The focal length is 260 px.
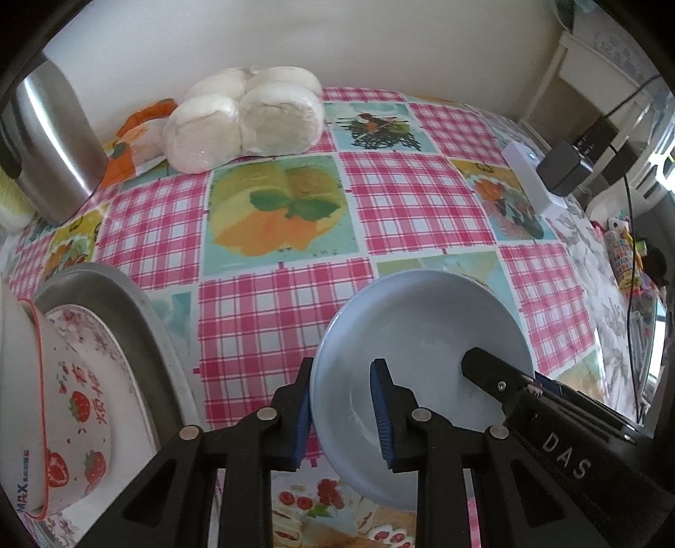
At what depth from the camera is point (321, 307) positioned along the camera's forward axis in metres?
0.162

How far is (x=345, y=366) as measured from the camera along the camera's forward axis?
0.390 feet

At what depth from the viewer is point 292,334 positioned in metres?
0.154

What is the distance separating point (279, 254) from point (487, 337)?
146mm

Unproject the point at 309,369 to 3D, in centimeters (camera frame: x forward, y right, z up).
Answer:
(10.2, -1.3, -3.0)

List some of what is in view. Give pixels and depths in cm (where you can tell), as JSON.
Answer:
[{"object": "checked tablecloth", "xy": [270, 320], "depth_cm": 15.6}, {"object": "strawberry bowl", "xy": [63, 421]}, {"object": "metal tray", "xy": [139, 312], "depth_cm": 9.4}]

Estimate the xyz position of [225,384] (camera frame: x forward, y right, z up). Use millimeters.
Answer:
(137, -69, -53)

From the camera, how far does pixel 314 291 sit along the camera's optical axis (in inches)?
6.51

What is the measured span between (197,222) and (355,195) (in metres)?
0.129

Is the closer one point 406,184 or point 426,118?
point 406,184

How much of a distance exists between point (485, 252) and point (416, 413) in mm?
169

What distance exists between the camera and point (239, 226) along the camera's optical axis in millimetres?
178

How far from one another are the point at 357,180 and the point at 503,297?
0.513 feet

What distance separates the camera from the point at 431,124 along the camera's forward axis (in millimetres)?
270

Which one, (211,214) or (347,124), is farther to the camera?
(347,124)

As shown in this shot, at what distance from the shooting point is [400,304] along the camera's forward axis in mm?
141

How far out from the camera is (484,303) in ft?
0.437
